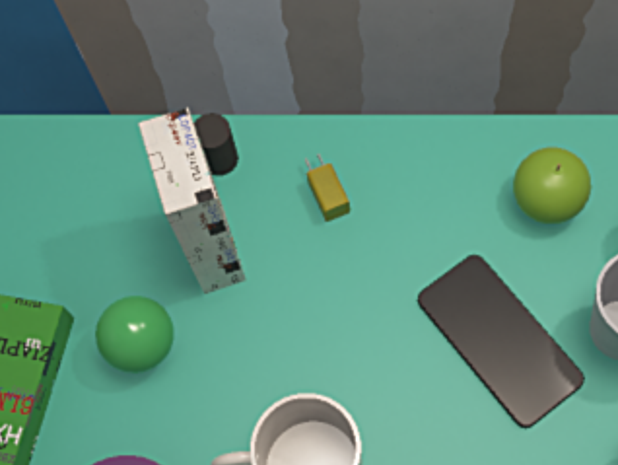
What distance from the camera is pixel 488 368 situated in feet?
2.91

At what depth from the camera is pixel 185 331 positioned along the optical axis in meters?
0.93

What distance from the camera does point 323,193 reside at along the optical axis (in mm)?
941

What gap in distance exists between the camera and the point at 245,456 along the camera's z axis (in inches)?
31.46

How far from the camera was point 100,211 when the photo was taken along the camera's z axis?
3.211ft

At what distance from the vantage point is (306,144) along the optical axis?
3.253 feet

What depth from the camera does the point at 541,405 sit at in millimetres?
871

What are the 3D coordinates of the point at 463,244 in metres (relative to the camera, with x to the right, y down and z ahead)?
(0.143, 0.011, 0.942)

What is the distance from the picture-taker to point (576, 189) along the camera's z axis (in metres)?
0.89

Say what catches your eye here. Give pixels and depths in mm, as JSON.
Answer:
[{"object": "phone", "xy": [500, 341], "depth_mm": 895}]
